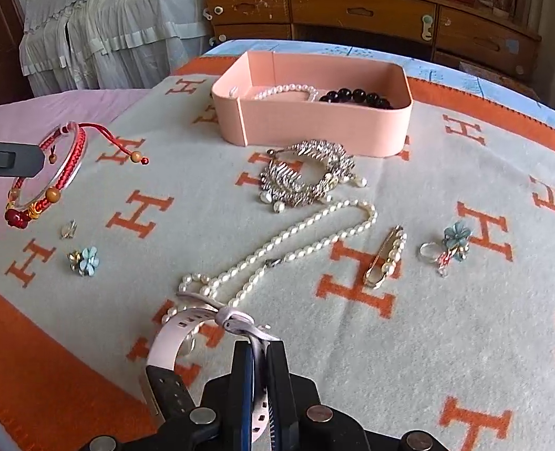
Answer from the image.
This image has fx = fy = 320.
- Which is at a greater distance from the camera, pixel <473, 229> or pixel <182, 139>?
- Pixel <182, 139>.
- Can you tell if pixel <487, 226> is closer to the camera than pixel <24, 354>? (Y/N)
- N.
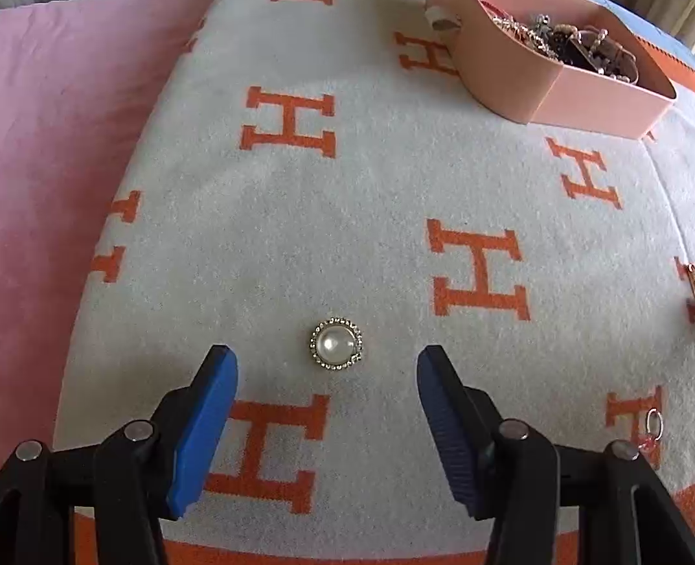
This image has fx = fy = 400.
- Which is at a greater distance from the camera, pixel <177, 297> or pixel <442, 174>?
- Pixel <442, 174>.
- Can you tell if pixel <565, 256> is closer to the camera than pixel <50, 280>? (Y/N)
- Y.
